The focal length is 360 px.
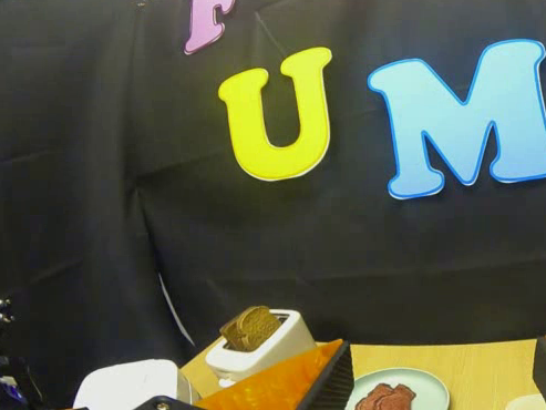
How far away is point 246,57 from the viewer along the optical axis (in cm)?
79.4

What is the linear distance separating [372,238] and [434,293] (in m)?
0.170

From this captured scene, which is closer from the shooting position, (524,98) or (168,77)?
(524,98)

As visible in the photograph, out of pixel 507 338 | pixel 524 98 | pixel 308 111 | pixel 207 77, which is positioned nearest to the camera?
pixel 524 98

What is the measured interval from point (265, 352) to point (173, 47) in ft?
3.049

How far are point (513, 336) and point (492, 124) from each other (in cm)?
46.5

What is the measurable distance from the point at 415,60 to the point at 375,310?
22.53 inches

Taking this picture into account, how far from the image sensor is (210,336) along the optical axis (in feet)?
3.311

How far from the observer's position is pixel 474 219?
53.9cm

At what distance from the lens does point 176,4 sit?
95.1 centimetres

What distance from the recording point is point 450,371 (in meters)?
0.507

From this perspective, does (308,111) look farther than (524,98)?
Yes

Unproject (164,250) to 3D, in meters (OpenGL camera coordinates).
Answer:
(-0.341, -0.149, -1.035)

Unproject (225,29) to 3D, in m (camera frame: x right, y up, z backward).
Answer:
(-0.176, 0.497, -0.836)

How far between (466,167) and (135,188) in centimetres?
94.6

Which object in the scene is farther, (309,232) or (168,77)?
(168,77)

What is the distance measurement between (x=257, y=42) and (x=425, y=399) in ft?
2.912

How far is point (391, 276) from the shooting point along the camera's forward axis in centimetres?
65.5

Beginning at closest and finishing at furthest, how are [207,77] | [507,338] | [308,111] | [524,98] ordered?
[524,98] → [507,338] → [308,111] → [207,77]

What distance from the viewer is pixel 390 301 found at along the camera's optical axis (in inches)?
26.28

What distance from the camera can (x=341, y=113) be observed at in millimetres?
670

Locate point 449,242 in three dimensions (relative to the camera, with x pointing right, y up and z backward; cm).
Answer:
(31.0, -7.9, -57.4)

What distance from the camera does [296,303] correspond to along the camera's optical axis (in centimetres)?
80.8
